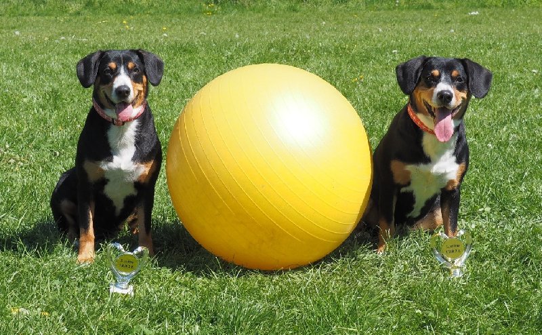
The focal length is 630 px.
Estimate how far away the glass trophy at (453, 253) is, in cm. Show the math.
Endpoints: (458, 230), (458, 277)
Real span ≈ 29.7 cm
Span in the image = 277 − 230 = 47 px
Depth = focal length × real span ÷ span in the image = 630 × 29.7 ÷ 47 = 398.1 cm
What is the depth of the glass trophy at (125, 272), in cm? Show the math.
Endpoints: (117, 242), (117, 293)
Real span ≈ 29.5 cm
Span in the image = 293 − 242 = 51 px
Depth = focal length × real span ÷ span in the image = 630 × 29.5 ÷ 51 = 364.4 cm
